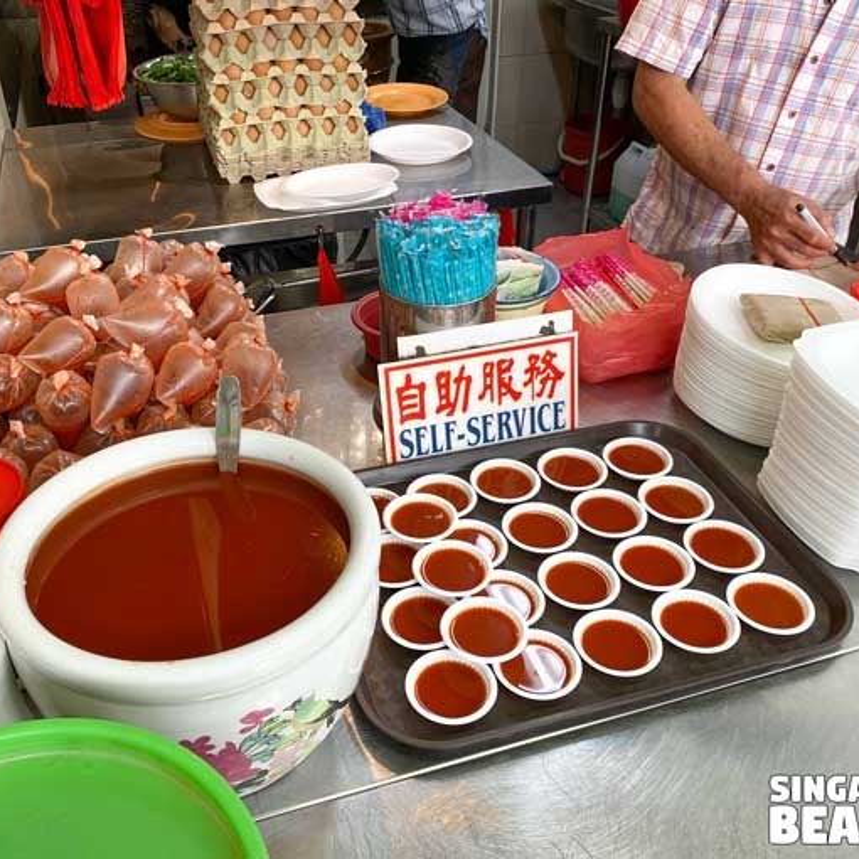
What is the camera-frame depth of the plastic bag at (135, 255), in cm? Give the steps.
Opposite edges: (109, 265), (162, 264)
Physical size across the view ≈ 7.9 cm
Size in the image = √((162 − 109)² + (265 − 264)²) = 53 px
Focal length ≈ 840 px
Depth = focal length × physical size / size in the image = 840 × 7.9 / 53 = 125.2 cm
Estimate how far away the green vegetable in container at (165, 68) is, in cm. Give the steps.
Opposite edges: (140, 71), (196, 71)
Physical size across the view ≈ 17.9 cm
Size in the image = 196 − 140 = 56 px
Depth = focal length × physical size / size in the image = 840 × 17.9 / 56 = 268.5 cm
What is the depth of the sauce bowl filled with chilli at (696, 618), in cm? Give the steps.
Opposite edges: (651, 621), (739, 621)
Physical size across the view ≈ 10.0 cm
Size in the image = 739 − 651 = 88 px
Depth = focal length × physical size / size in the image = 840 × 10.0 / 88 = 95.5 cm
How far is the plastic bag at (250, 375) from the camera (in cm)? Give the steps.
Opposite edges: (232, 341), (269, 396)
Physical size across the view ≈ 8.4 cm
Size in the image = √((269 − 232)² + (396 − 341)²) = 66 px
Depth = focal length × physical size / size in the image = 840 × 8.4 / 66 = 106.9 cm
